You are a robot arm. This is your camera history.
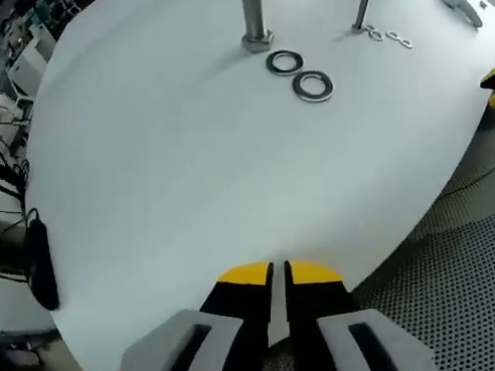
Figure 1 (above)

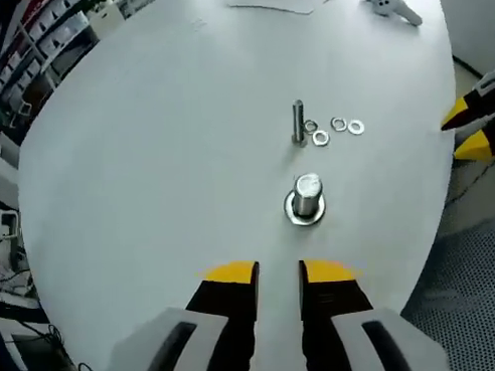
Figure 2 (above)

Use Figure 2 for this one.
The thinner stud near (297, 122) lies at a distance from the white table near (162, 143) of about 181 mm.
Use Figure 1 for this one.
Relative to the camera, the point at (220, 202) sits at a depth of 152 mm.
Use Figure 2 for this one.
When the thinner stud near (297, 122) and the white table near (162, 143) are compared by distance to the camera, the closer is the thinner stud.
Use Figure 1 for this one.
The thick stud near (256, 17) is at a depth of 148 mm.
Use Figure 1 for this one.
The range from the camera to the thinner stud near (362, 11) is 146 mm.
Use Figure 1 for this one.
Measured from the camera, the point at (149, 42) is 226 mm away.
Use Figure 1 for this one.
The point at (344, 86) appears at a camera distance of 160 mm.
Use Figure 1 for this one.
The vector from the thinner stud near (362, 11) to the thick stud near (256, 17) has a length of 123 mm.
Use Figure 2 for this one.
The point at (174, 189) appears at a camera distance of 239 mm.
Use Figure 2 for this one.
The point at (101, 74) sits 434 mm from the camera.
